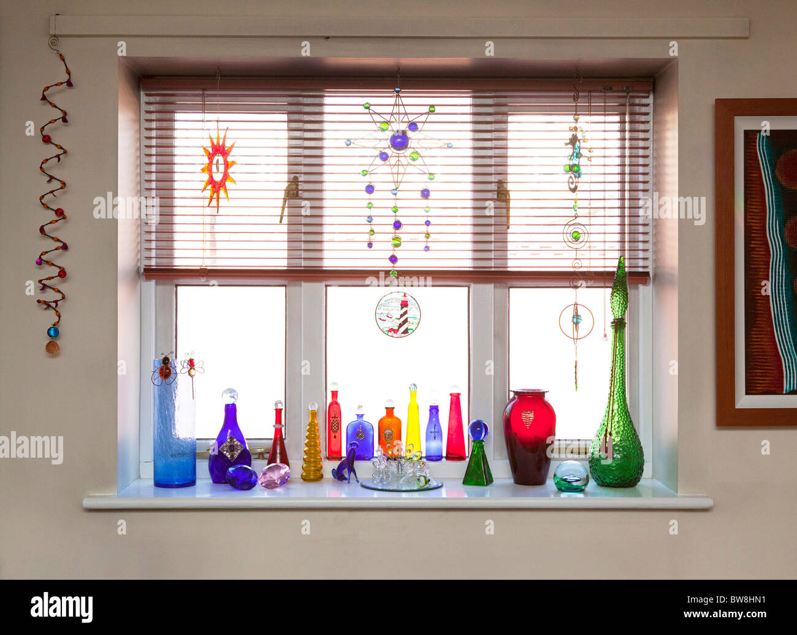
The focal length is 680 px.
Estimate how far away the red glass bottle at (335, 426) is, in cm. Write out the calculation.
Opposite edges: (334, 382), (334, 460)
True size: about 23.5 cm
Apparent size = 460 - 382 = 78 px
Distance = focal length * true size / apparent size = 680 * 23.5 / 78 = 204.9 cm
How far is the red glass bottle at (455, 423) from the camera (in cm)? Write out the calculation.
Opposite edges: (455, 385), (455, 460)
True size: about 22.5 cm
Apparent size = 460 - 385 = 75 px
Distance = focal length * true size / apparent size = 680 * 22.5 / 75 = 204.0 cm
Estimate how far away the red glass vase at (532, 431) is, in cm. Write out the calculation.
Opposite edges: (529, 388), (529, 485)
True size: about 27.2 cm
Apparent size = 485 - 388 = 97 px
Distance = focal length * true size / apparent size = 680 * 27.2 / 97 = 190.7 cm
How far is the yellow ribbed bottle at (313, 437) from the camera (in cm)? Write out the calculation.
Opposite edges: (316, 403), (307, 481)
True size: about 23.1 cm
Apparent size = sqrt((316 - 307)^2 + (481 - 403)^2) = 79 px
Distance = focal length * true size / apparent size = 680 * 23.1 / 79 = 198.8 cm
